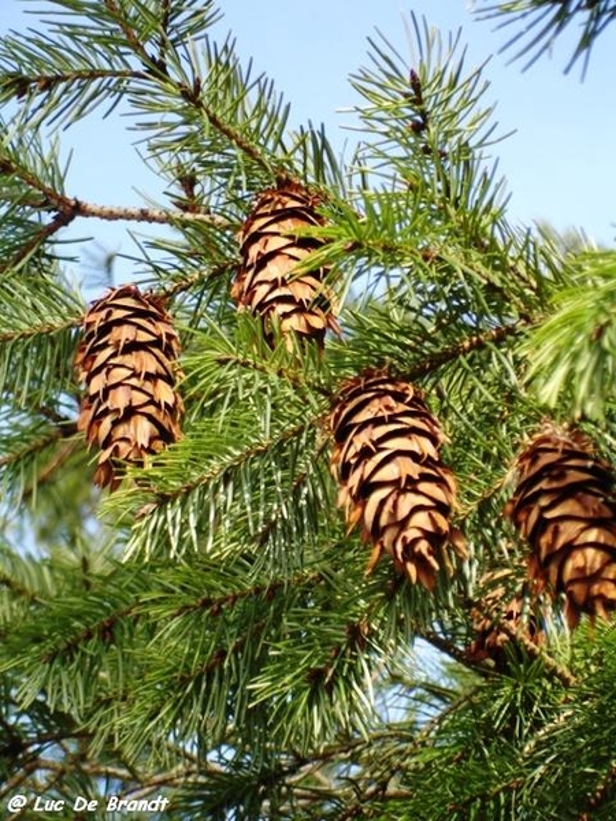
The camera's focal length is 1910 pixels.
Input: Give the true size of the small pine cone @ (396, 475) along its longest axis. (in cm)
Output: around 7.2 cm
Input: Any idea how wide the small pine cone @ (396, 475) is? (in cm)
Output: around 3.5 cm
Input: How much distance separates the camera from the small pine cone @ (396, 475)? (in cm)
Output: around 61.3 cm
